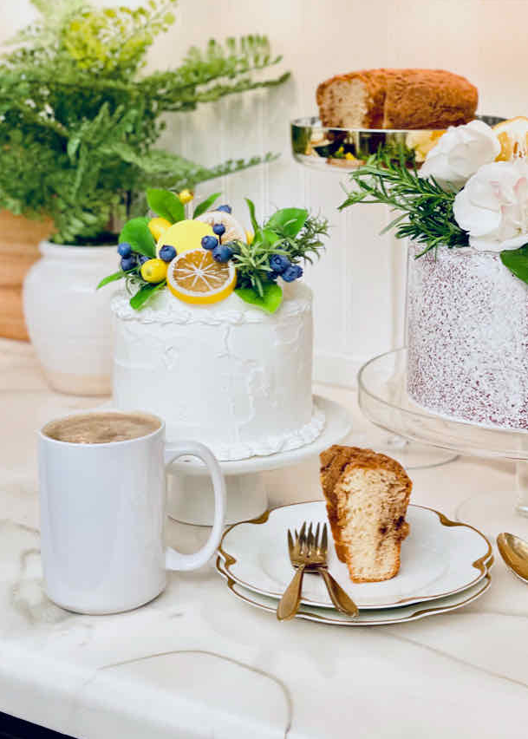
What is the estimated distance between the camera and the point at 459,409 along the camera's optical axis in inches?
33.0

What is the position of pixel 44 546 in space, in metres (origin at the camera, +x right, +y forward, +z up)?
(-0.17, 0.78, -0.14)

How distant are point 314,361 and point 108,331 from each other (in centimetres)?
31

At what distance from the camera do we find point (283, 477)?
110 cm

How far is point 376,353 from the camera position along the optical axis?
1.41 metres

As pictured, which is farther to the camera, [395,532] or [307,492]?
[307,492]

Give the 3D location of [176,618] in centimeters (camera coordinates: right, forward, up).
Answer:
(-7, 79, -20)

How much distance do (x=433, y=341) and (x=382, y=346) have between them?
55cm

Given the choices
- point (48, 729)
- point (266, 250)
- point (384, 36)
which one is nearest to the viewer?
point (48, 729)

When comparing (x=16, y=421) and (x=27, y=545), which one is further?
(x=16, y=421)

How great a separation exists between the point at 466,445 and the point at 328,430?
194 millimetres

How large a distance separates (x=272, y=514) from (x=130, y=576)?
160 millimetres

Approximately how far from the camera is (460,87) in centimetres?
103

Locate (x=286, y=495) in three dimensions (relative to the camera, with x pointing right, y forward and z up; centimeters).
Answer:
(2, 105, -13)

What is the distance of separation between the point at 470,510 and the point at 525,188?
0.37 m

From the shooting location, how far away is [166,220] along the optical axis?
98 centimetres

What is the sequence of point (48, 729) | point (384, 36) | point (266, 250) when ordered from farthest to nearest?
point (384, 36), point (266, 250), point (48, 729)

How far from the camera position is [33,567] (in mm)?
880

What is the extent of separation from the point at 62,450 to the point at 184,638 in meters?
0.17

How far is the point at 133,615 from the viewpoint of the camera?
79 centimetres

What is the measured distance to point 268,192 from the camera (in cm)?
144

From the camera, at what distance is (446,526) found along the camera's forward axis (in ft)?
2.86

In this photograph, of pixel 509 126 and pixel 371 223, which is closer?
pixel 509 126
